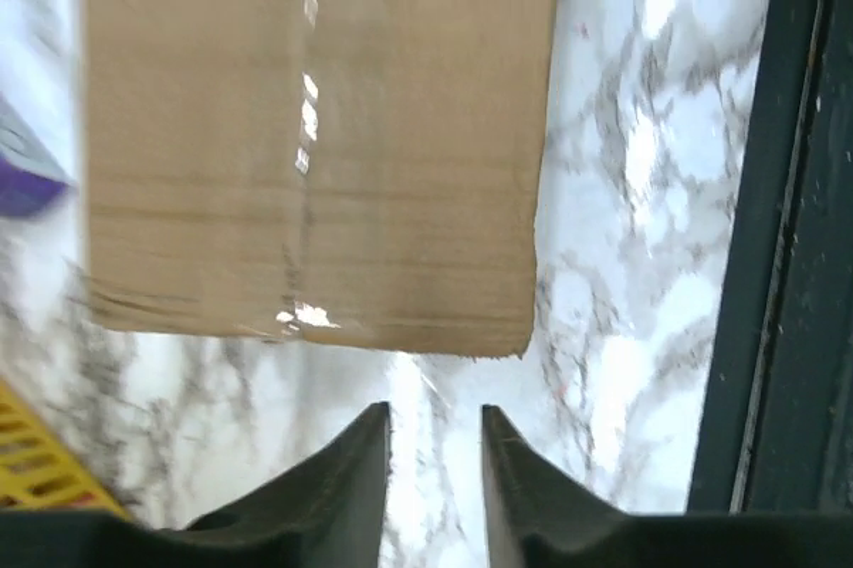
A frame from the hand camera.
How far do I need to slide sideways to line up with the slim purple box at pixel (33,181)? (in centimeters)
Best guess: 24.7 cm left.
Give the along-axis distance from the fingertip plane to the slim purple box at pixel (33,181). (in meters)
Around 0.205 m to go.
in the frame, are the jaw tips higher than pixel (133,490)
Yes.
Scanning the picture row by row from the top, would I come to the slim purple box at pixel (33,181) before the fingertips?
Yes.
